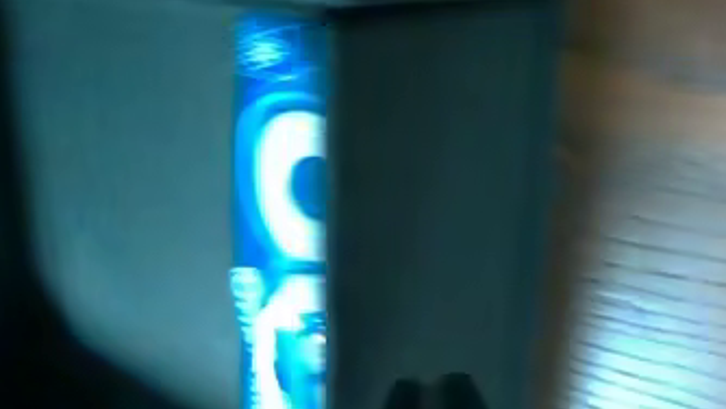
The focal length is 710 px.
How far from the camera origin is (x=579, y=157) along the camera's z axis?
0.485ft

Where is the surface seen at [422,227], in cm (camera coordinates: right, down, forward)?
(1.1, 0.4, 12.7)

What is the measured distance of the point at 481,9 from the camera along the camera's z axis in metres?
0.123

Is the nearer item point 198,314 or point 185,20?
point 185,20

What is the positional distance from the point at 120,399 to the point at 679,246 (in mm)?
212

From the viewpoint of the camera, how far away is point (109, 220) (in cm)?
24.6

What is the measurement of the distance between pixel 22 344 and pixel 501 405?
0.207 m

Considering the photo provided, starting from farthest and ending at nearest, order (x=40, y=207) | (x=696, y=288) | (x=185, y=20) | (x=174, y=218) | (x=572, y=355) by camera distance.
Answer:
1. (x=40, y=207)
2. (x=174, y=218)
3. (x=185, y=20)
4. (x=572, y=355)
5. (x=696, y=288)

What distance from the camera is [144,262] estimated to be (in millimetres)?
242

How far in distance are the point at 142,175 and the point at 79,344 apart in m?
0.088

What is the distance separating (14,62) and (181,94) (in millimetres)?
78

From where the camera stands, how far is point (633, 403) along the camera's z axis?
0.516 feet

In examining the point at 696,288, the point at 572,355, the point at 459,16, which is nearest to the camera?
the point at 459,16

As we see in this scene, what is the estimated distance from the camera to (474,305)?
146 mm

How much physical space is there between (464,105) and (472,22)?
0.015m

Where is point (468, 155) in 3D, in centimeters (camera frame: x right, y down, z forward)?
(2.0, -0.9, 13.1)

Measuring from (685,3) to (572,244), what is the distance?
5.6cm

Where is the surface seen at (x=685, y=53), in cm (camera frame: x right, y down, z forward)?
(6.2, -2.9, 13.0)

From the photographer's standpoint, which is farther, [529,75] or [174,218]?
[174,218]

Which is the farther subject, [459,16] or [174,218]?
[174,218]

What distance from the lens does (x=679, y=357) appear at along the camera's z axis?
148mm

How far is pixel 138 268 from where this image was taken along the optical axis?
9.64 inches

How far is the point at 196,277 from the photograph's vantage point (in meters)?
0.228
